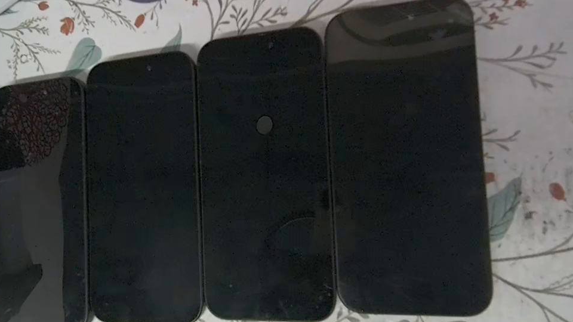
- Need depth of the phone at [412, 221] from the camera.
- 7.8 in
